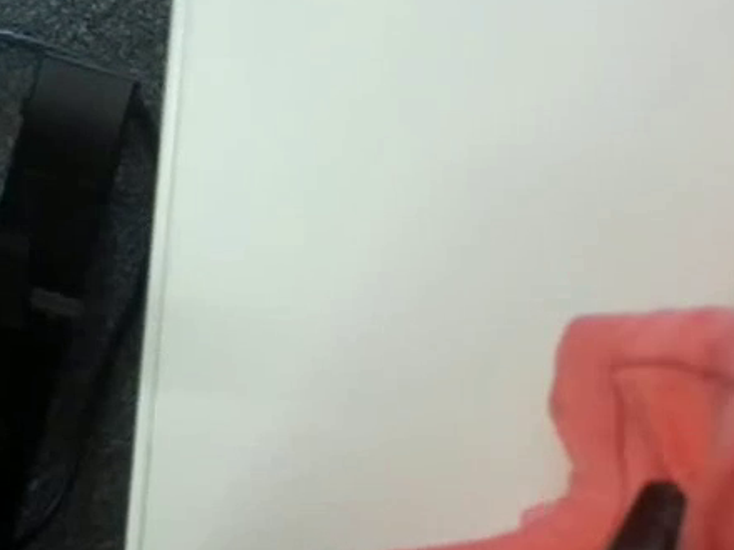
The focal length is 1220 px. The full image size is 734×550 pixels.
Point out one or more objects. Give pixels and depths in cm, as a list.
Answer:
- white desk [401, 127]: 24.4 cm

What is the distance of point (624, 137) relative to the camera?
247mm

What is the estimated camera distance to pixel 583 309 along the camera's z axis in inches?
9.64

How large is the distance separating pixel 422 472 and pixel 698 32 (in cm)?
10.5

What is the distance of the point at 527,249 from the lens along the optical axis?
245 millimetres

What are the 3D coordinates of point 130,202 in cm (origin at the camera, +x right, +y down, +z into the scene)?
(-18.5, -5.6, 100.0)

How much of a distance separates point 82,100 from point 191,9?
76.1 centimetres

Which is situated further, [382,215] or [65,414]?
[65,414]

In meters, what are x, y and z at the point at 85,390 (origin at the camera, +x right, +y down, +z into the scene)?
(-0.220, 0.093, 0.984)

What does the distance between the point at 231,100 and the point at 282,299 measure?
0.04 metres

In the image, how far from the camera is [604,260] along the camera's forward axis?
246mm

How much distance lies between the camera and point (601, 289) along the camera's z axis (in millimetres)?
245

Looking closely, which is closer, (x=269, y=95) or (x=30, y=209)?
(x=269, y=95)

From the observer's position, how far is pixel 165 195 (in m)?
0.24

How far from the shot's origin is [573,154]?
24.6cm

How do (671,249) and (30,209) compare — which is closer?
(671,249)

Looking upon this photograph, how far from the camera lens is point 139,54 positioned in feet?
3.40

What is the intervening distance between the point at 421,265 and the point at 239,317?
37 mm
